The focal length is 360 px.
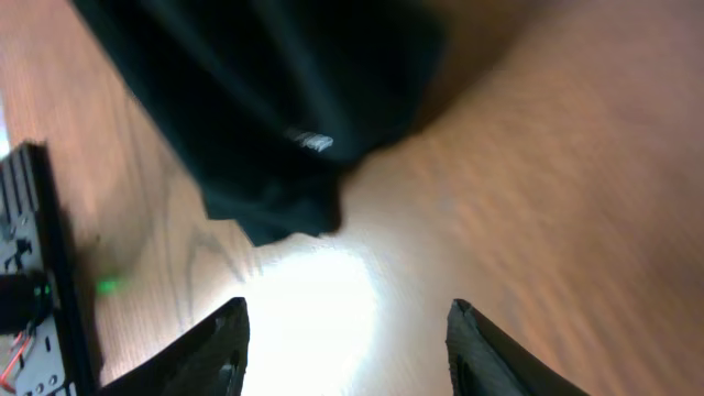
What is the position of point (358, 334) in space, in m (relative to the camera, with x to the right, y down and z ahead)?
(0.007, 0.110, 0.284)

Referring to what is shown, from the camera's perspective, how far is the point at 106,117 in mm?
429

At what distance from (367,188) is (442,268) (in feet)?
0.290

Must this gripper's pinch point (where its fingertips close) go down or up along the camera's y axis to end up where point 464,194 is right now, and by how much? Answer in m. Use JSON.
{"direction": "up", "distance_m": 0.037}

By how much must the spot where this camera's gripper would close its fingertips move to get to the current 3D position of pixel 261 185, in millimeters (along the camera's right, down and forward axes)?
(-66, -43, 176)

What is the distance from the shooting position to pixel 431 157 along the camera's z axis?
0.289 meters

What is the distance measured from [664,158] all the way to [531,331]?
146 mm

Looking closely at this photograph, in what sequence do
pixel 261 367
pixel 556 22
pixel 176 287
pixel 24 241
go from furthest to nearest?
pixel 24 241, pixel 176 287, pixel 261 367, pixel 556 22

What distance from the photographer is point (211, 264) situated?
0.342 m

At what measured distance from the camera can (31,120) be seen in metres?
0.479

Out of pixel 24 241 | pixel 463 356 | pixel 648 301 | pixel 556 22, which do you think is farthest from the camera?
pixel 24 241

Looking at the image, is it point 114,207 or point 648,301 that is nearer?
point 648,301

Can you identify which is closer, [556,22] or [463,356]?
[463,356]

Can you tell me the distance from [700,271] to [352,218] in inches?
9.14

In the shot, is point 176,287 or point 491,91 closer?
point 491,91

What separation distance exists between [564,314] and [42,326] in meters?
0.480

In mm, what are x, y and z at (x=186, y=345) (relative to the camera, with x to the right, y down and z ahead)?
(-30, 28, 66)

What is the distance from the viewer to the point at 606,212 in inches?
9.54

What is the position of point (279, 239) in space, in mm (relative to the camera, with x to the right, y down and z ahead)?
(-62, 38, 320)

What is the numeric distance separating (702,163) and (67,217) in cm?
59.8

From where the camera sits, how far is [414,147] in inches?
11.62

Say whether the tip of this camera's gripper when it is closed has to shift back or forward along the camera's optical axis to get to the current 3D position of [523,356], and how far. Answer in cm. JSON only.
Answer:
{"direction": "back", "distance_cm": 2.5}

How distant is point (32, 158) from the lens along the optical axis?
1.448 feet

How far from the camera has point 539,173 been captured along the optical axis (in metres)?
0.261

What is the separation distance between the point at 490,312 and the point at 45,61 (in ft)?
2.084

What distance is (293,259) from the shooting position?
12.36 inches

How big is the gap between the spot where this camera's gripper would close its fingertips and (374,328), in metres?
0.199
